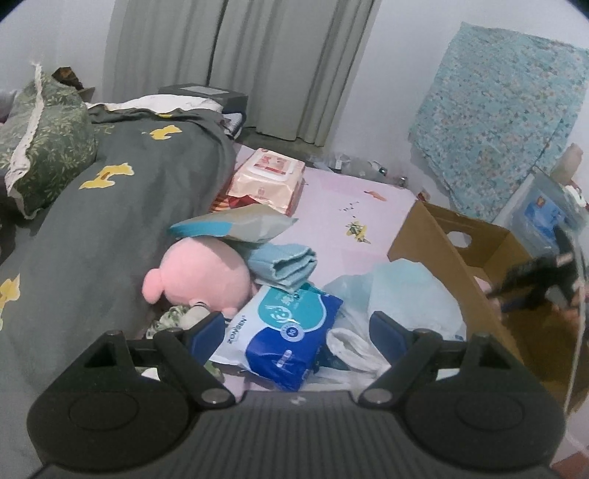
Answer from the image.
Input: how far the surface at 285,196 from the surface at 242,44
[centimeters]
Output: 208.6 centimeters
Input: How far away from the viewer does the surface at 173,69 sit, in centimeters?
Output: 183.3 centimeters
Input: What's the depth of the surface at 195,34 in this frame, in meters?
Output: 1.643 meters
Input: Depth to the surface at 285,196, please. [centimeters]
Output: 44.6 centimeters
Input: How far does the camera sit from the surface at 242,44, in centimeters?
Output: 174.0 centimeters
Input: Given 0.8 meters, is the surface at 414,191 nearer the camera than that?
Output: no
